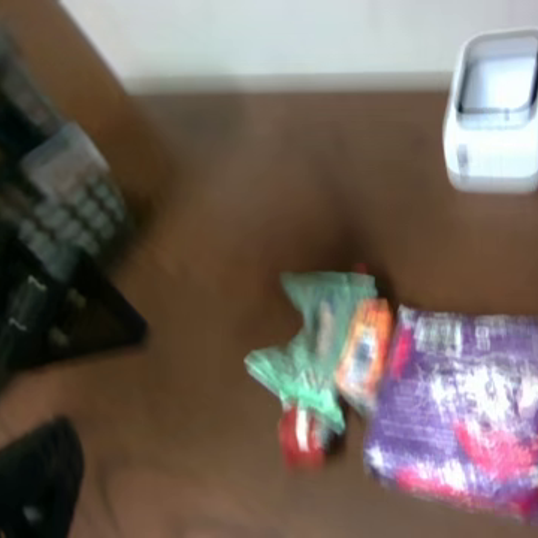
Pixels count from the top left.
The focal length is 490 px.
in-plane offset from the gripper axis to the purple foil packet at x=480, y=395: 0.10 metres right / 0.13 metres down.
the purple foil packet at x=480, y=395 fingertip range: 0.24 metres.
